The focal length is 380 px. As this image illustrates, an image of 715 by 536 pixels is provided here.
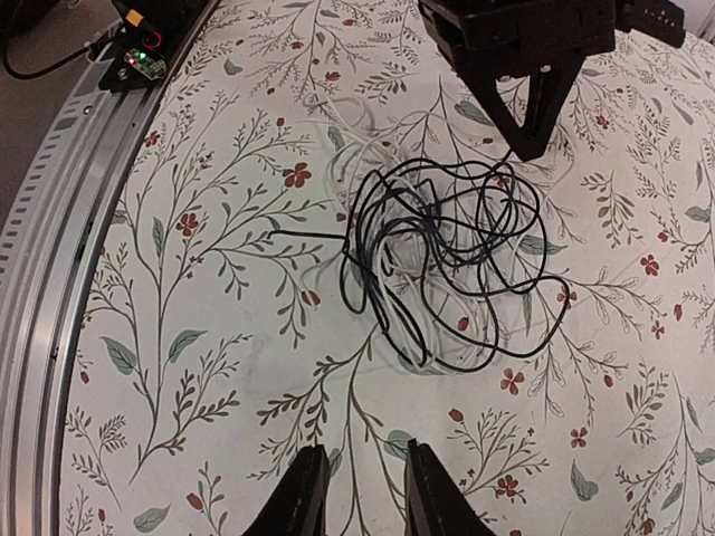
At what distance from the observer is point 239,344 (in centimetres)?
19.9

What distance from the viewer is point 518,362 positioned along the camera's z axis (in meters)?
0.192

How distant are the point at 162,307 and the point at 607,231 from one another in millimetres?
290

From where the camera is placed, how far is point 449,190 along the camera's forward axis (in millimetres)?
232

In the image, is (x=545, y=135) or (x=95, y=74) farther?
(x=95, y=74)

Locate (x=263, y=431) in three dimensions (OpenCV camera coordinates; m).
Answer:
(-0.050, 0.086, 0.182)

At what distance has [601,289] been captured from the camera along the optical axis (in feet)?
0.675

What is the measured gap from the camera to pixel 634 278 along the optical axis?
20.8 cm

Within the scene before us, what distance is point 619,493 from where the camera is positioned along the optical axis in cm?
15.9

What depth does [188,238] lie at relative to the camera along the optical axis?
0.732 feet

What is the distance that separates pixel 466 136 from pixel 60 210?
1.028ft

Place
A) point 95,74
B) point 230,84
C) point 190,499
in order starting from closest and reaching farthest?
1. point 190,499
2. point 230,84
3. point 95,74

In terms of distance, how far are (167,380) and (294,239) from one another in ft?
0.365

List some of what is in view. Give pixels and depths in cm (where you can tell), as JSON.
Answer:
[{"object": "cables", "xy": [447, 247]}, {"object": "aluminium rail", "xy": [62, 235], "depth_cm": 22.7}, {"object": "green light", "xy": [141, 56], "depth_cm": 26.6}]

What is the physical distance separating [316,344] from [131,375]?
0.115 meters

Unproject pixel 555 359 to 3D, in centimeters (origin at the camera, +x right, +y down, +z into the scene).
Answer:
(11.1, 5.3, 19.2)

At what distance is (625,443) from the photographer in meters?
0.170

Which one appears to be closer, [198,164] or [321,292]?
[321,292]
